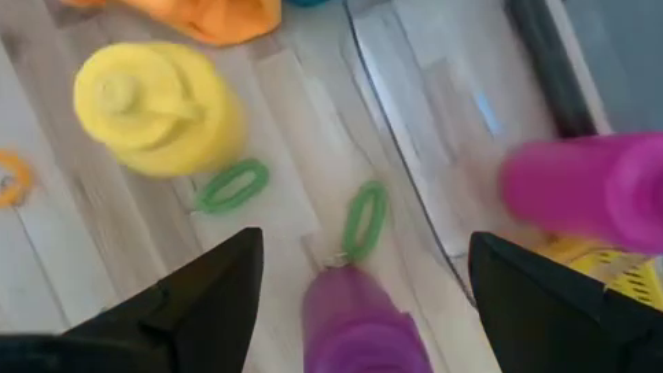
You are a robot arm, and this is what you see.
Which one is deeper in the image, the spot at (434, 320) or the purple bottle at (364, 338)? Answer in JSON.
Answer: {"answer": "spot at (434, 320)"}
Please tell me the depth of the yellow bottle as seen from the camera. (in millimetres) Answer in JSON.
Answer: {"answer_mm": 184}
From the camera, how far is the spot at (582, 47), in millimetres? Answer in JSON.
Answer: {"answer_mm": 381}
